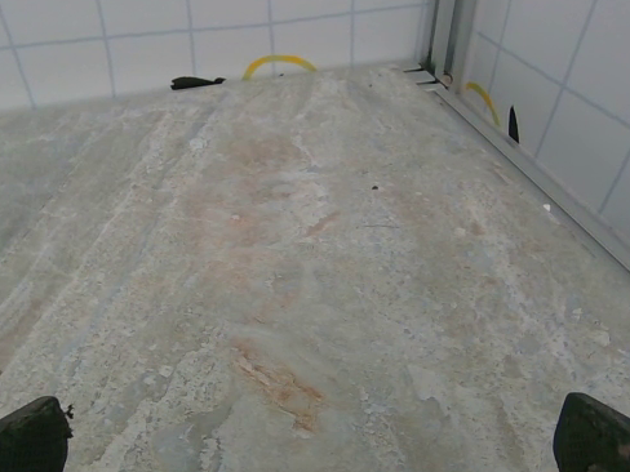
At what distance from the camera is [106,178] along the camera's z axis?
32.6 cm

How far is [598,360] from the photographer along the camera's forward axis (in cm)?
22.2

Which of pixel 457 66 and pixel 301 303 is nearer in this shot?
pixel 301 303

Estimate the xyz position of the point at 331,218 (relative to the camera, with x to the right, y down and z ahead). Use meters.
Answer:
(0.009, -0.010, 0.295)

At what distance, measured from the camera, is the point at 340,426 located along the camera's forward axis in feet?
0.648

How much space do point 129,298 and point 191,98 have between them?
0.221 meters

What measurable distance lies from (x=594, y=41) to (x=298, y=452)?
13.22 inches

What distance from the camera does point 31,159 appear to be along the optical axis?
0.344 meters

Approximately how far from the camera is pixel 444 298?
9.79 inches

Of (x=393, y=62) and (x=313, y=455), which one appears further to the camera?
(x=393, y=62)

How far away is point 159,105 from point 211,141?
0.077 m

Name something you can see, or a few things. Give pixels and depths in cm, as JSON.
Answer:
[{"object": "corner post", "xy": [457, 7], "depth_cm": 47.1}]

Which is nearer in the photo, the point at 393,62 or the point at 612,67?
the point at 612,67

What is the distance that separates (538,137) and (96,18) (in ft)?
1.252

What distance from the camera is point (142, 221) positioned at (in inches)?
11.54

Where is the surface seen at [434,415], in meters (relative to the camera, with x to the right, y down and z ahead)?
(0.047, 0.072, 0.201)

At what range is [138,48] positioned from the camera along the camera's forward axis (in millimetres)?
438

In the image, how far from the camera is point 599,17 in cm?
34.5
